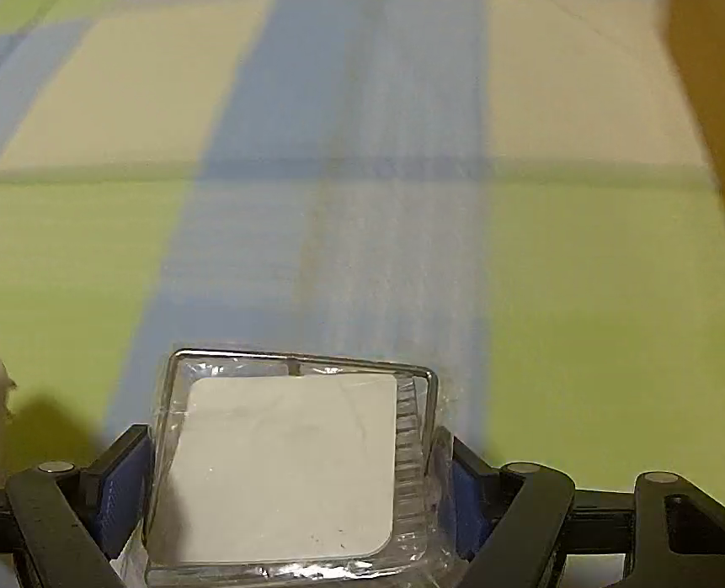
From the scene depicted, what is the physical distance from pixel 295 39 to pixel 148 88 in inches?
3.80

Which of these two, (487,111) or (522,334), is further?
(487,111)

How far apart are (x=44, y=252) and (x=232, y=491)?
8.81 inches

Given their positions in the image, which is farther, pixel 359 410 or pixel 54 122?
pixel 54 122

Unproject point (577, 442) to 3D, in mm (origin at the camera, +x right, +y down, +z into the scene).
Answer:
(77, 52, 212)

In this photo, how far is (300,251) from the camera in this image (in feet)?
0.90

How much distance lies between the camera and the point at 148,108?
34.7cm

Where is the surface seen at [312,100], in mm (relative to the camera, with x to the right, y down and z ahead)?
(-26, -105, 333)

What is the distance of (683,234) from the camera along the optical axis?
25.9 centimetres

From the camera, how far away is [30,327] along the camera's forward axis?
0.863 ft

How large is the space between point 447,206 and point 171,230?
12.9 centimetres

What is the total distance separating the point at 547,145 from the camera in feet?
0.97

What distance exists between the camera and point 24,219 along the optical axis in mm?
306

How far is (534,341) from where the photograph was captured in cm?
23.7

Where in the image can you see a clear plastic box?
(290, 463)

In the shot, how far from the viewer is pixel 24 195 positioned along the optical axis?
1.041 feet

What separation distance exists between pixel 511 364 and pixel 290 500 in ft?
0.43

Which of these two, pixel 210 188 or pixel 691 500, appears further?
pixel 210 188
